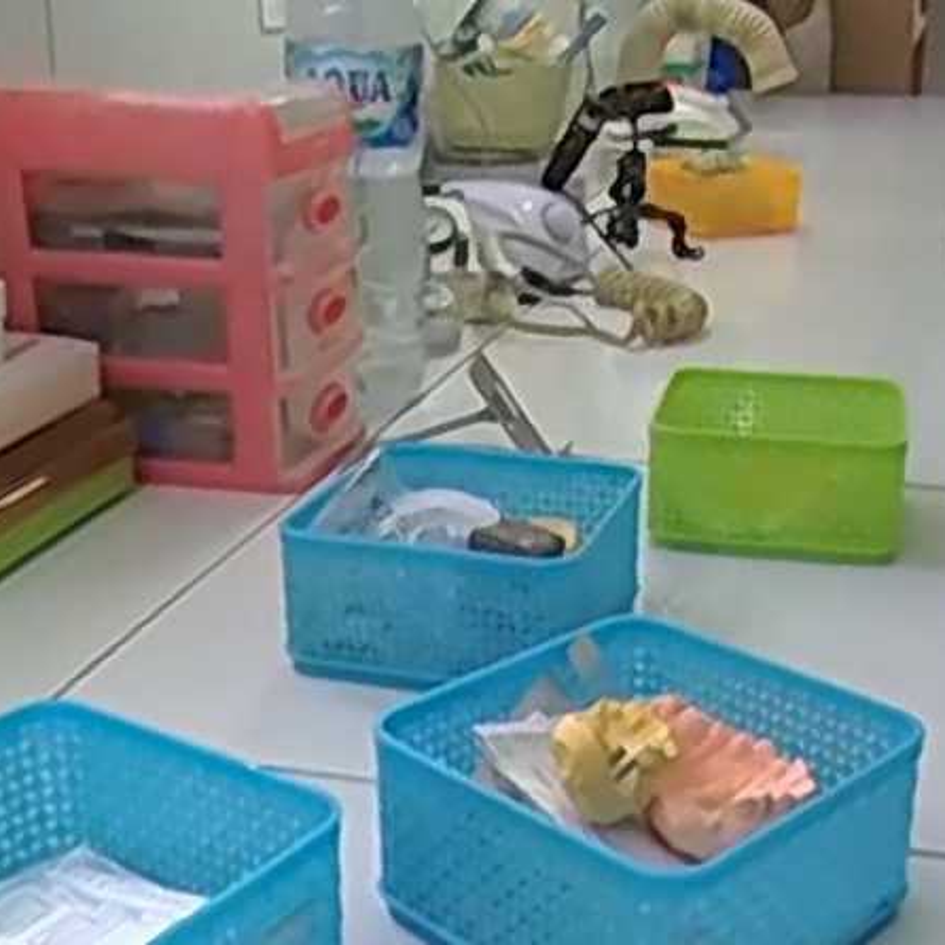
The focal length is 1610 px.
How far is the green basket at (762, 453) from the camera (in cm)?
85.7
